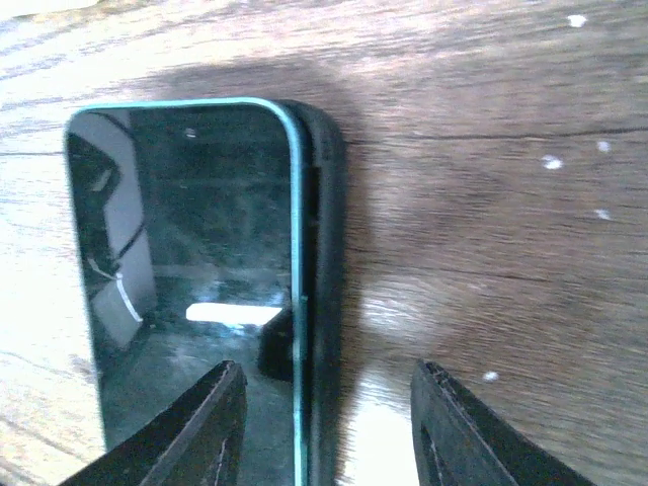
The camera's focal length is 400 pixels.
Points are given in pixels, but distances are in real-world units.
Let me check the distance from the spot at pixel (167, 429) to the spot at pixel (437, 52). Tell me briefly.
~3.6 inches
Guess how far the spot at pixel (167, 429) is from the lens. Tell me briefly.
Approximately 2.4 inches.
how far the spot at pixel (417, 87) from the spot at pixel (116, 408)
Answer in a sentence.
My estimate is 5.1 inches.
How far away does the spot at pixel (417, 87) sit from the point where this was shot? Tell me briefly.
Close to 3.6 inches.
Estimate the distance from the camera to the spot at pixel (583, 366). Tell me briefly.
Looks like 3.3 inches.
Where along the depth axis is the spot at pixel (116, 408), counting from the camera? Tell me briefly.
Looks like 5.0 inches.
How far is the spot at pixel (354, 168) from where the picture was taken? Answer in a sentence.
Its depth is about 3.9 inches.
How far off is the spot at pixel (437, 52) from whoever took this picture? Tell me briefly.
3.5 inches, roughly.
